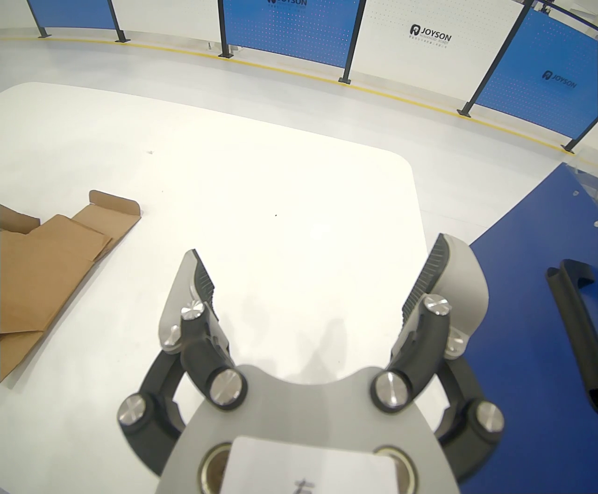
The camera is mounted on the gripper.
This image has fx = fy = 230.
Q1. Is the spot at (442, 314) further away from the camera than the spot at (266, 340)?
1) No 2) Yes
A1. 1)

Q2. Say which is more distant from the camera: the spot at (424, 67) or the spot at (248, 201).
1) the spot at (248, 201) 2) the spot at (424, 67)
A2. 2)

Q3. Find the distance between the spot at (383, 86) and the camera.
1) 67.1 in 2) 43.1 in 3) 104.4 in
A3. 3)

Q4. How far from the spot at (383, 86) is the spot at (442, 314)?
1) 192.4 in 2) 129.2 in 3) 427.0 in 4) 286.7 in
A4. 2)

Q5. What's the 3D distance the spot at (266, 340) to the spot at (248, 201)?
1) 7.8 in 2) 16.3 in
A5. 1)

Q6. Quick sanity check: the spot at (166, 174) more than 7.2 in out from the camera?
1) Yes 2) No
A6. 1)

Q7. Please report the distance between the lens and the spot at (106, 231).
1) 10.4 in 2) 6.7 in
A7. 1)

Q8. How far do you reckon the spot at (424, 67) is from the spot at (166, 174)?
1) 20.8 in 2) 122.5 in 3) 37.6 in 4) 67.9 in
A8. 2)

